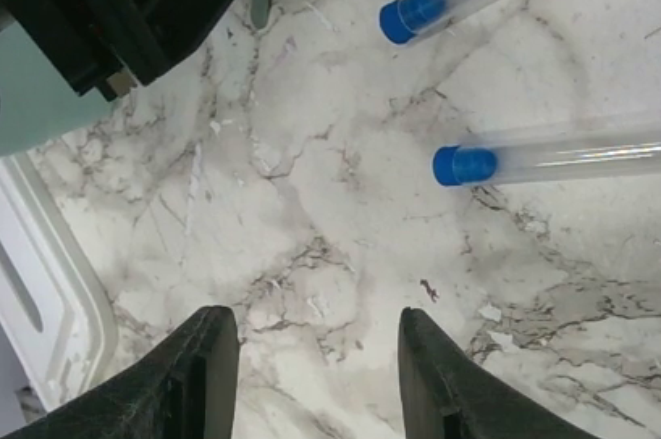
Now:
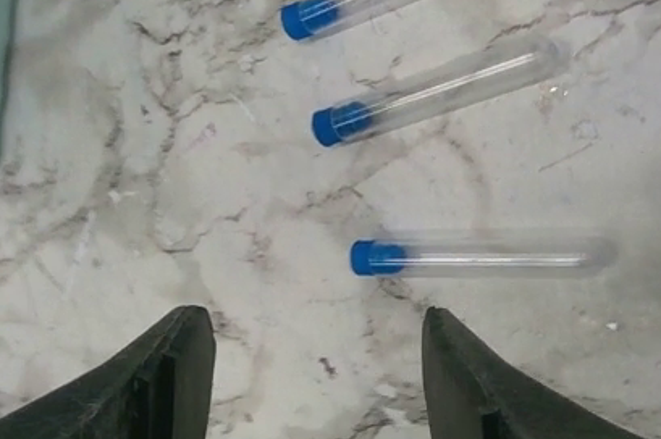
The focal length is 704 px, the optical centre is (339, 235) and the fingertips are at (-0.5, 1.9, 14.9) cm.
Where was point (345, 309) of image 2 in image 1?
[440, 225]
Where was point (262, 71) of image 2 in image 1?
out of view
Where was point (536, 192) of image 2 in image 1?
[642, 67]
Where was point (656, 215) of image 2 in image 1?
out of view
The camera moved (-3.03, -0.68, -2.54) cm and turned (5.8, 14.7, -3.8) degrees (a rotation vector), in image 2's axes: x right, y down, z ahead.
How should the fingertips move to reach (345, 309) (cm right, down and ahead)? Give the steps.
In image 1: (440, 225)
Lens distortion: small
With the camera's turn undone = (440, 225) rotated by (-5.8, -14.7, 3.8) degrees = (256, 297)
Shift in x = 256 - 345 = -89 px
Pixels from centre = 256 - 339 = -83 px
Depth = (focal length × move right - pixels from centre × move ahead) / shift = (704 × (-3.03) - (-83) × (-2.54)) / (-89) = (-2133.12 - 210.82) / (-89) = -2343.94 / (-89) = 26.3 cm
Right of the camera = (x - centre x) × depth / focal length = (345 - 339) × 26.3 / 704 = 0.2 cm
Down from the camera = (y - centre y) × depth / focal length = (309 - 235) × 26.3 / 704 = 2.8 cm
Offset = (right, down, depth) - fingertips = (0.2, 2.8, 26.3) - (-0.5, 1.9, 14.9) = (0.7, 0.9, 11.4) cm
Between the fingers? no
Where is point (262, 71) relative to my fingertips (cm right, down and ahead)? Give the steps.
In image 1: out of view, so can't triangulate
Depth ≈ 26.6 cm
Right of the camera = (x - centre x) × depth / focal length = (262 - 339) × 26.6 / 704 = -2.9 cm
Down from the camera = (y - centre y) × depth / focal length = (71 - 235) × 26.6 / 704 = -6.2 cm
Offset = (right, down, depth) - fingertips = (-2.9, -6.2, 26.6) - (-0.5, 1.9, 14.9) = (-2.4, -8.1, 11.7) cm
Between the fingers? no
